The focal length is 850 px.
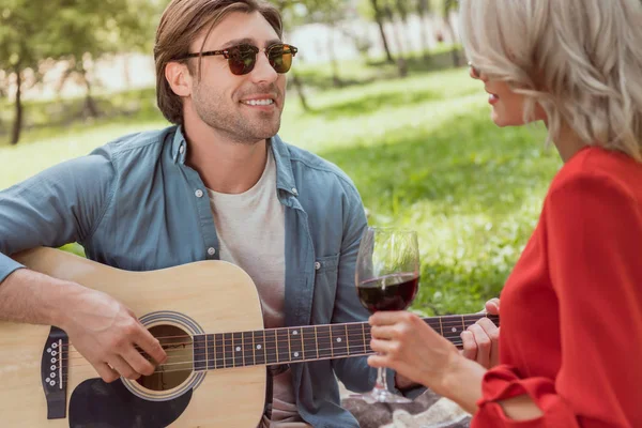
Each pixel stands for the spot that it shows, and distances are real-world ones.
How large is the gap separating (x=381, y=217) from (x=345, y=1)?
23.6 meters

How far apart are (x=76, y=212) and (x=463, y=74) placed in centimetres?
1967

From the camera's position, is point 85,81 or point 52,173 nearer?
point 52,173

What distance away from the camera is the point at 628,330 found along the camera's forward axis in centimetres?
169

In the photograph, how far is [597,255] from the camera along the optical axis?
1679mm

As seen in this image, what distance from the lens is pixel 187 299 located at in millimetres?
2889

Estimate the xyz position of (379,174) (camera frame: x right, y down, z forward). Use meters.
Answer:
(0.66, -0.44, 9.62)

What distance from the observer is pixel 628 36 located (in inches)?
71.5

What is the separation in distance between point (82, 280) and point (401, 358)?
1.48 m

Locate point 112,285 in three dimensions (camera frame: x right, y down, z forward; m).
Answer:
(-0.72, 0.25, 2.96)

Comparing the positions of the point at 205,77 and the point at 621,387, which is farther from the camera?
the point at 205,77

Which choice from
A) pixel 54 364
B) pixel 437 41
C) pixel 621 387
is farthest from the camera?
pixel 437 41

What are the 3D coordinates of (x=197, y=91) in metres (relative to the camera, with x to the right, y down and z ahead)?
(-0.49, -0.48, 3.38)

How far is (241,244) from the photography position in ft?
10.7

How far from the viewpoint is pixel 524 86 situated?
1896 millimetres

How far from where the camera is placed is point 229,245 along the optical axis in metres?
3.25

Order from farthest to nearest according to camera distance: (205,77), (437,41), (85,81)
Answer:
(437,41)
(85,81)
(205,77)

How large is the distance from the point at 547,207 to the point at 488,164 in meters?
7.87

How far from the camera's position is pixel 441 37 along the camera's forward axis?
104 ft

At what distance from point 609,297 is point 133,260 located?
6.34 feet

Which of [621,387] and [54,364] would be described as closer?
[621,387]

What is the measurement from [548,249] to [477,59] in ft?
1.49

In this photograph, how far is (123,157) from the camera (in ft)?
10.7
